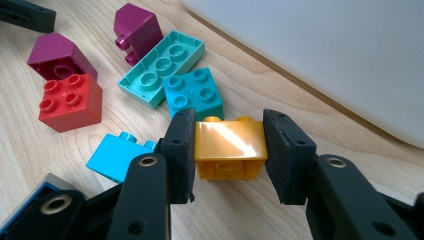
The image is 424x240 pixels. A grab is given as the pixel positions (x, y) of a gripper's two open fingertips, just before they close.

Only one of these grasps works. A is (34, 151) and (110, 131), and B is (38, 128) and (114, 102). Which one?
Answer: B

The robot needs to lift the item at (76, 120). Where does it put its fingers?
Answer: [[27, 126], [125, 94]]

